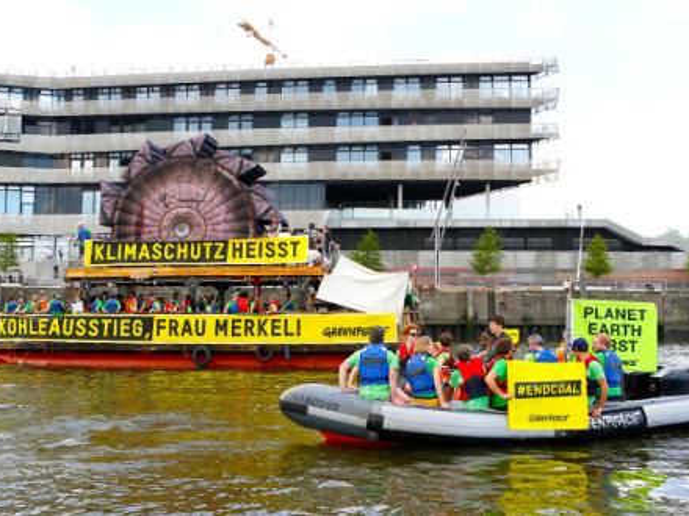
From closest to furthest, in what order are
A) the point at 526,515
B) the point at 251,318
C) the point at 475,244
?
the point at 526,515, the point at 251,318, the point at 475,244

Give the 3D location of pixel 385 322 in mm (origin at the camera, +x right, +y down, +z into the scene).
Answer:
(1296, 2027, 24526)

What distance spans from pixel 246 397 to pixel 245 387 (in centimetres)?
204

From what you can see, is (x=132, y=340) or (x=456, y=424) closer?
(x=456, y=424)

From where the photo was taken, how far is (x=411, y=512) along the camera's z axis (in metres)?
10.2

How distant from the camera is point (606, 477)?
1208cm

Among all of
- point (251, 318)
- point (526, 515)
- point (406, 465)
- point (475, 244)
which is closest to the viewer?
point (526, 515)

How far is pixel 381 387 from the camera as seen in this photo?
13740mm

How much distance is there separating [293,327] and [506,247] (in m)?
40.5

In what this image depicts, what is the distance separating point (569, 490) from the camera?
37.1ft

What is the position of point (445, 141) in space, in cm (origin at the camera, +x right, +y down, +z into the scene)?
(841, -971, 6534)

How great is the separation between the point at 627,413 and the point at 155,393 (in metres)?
11.8

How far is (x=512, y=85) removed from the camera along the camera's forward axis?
65108mm

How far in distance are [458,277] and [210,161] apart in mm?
27637

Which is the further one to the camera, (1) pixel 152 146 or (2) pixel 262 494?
(1) pixel 152 146

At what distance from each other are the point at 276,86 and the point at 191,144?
131ft

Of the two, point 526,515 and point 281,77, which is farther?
point 281,77

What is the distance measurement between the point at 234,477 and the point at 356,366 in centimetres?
331

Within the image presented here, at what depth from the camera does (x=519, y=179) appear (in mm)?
64164

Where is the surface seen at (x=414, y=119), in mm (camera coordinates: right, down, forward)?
(5872, -11669, 66146)

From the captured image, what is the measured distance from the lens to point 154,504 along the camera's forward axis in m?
10.5

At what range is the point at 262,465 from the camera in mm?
12732

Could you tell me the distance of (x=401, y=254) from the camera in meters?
62.0
